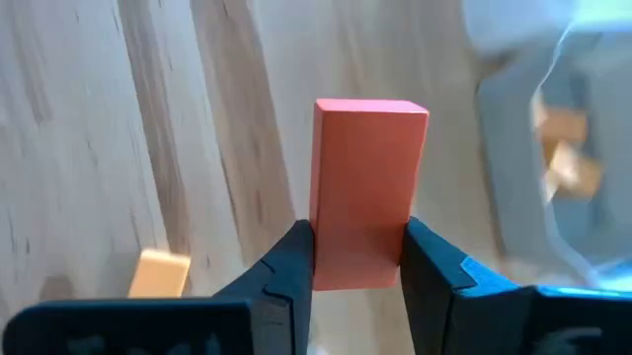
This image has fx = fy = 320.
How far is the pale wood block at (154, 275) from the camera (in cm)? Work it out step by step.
Actual span ≈ 2.9 cm
Edge pixels: (136, 272), (185, 282)
Apparent span = √((185 - 136)² + (282 - 272)²) = 50 px
Depth = focal length · actual span / apparent span = 320 · 2.9 / 50 = 18.6 cm
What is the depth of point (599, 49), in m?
0.31
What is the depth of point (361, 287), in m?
0.10
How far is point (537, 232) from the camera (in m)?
0.26
